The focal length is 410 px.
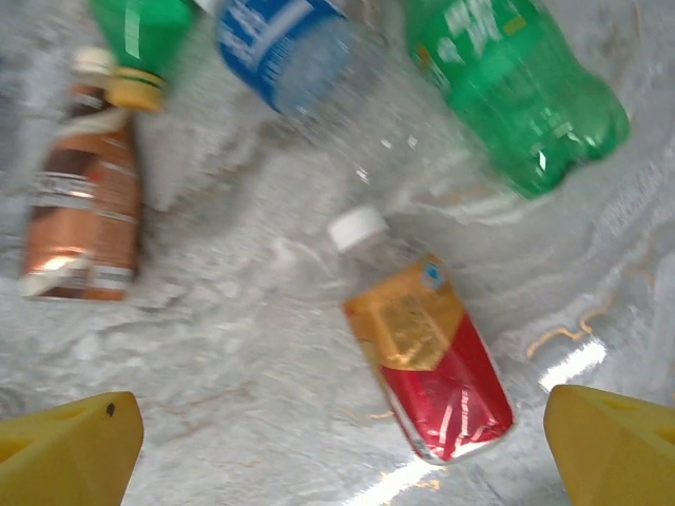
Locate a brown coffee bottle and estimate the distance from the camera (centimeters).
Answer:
[90, 200], 24.3 centimeters

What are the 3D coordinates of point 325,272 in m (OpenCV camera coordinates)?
(-0.009, 0.012, 0.263)

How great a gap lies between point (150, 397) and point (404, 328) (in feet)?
0.67

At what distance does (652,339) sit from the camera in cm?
22.4

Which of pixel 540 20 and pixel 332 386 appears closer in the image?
pixel 540 20

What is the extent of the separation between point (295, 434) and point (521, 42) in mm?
255

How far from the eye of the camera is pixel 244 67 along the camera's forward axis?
218mm

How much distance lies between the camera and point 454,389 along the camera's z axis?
0.627 feet

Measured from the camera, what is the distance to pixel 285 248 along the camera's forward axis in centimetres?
26.9

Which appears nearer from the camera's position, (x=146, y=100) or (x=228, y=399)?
(x=146, y=100)

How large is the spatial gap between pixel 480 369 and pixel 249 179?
182 mm

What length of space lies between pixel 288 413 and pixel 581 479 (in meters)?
0.21

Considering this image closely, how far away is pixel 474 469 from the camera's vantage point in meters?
0.25

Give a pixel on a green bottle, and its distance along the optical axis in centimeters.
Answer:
(516, 84), 18.5 centimeters

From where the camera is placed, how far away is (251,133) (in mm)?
272

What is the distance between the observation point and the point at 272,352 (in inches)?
10.72

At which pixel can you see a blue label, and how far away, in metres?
[285,37], 0.201 metres

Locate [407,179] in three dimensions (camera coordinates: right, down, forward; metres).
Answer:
(0.042, -0.045, 0.251)

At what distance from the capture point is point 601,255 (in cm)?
22.9

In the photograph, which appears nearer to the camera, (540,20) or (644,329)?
(540,20)
